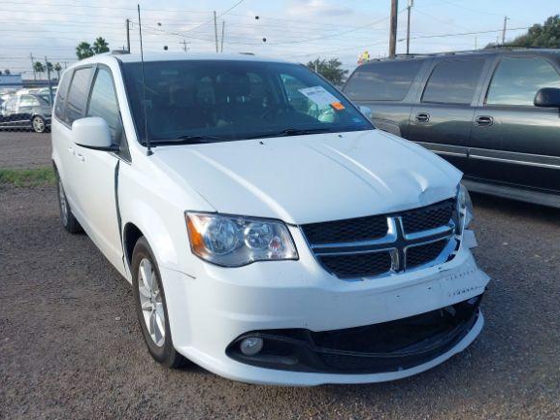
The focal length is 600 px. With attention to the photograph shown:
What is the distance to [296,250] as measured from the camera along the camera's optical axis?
284 centimetres

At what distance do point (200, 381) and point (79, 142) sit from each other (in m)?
1.69

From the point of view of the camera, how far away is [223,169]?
3.28 metres

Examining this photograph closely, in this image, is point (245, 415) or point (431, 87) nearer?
point (245, 415)

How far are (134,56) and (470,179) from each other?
13.8 feet

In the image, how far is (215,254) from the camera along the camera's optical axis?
2.86 meters

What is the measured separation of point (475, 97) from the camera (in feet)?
22.9

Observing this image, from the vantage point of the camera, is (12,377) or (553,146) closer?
(12,377)

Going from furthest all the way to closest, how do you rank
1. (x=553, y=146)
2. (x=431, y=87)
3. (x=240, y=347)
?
(x=431, y=87) → (x=553, y=146) → (x=240, y=347)

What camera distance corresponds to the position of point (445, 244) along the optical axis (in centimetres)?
326

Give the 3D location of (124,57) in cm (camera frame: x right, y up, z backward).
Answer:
(-116, 114, -451)

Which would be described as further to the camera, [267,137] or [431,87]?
[431,87]

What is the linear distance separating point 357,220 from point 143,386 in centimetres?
148

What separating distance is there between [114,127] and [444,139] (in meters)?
4.44

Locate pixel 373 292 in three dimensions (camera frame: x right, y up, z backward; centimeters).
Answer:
(44, -39, -284)

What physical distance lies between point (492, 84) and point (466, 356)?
13.9 feet

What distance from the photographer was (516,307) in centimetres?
419

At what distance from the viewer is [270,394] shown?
125 inches

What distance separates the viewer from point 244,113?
421 cm

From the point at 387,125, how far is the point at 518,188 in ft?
6.32

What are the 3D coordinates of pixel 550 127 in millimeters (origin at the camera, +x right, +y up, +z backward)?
(2731, 832, -6084)

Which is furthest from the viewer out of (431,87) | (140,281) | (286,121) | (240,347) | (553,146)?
(431,87)

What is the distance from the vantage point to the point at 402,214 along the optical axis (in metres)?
3.05
